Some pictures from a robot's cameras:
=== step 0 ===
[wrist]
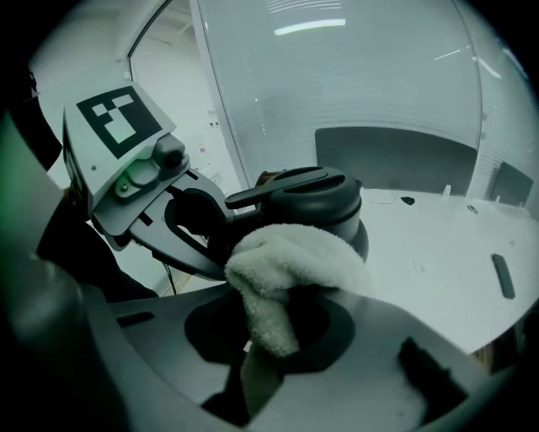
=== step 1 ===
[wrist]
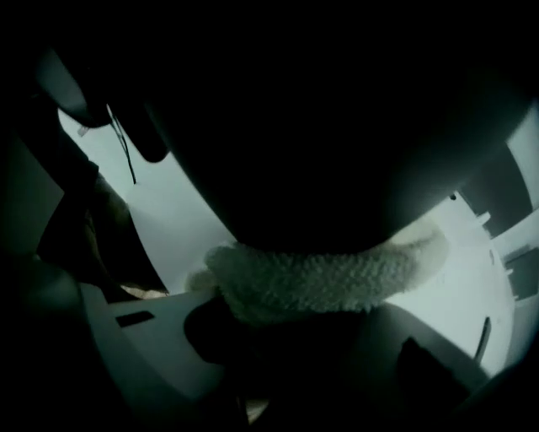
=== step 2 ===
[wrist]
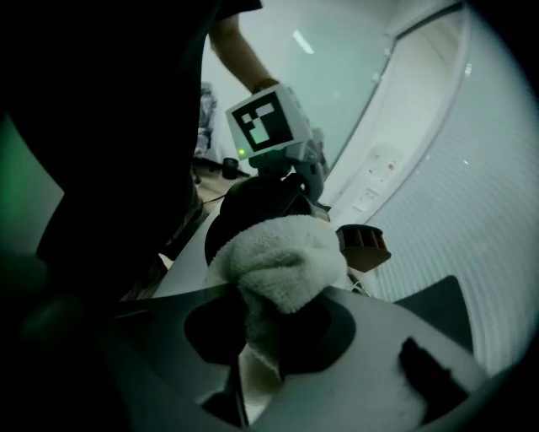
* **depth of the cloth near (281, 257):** 3.3 inches
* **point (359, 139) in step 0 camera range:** 14.5 inches
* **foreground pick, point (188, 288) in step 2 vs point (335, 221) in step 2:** point (188, 288) in step 2
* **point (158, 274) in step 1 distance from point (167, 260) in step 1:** 0.8 inches
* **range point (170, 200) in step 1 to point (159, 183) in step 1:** 2.6 inches
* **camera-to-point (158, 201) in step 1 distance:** 6.5 inches
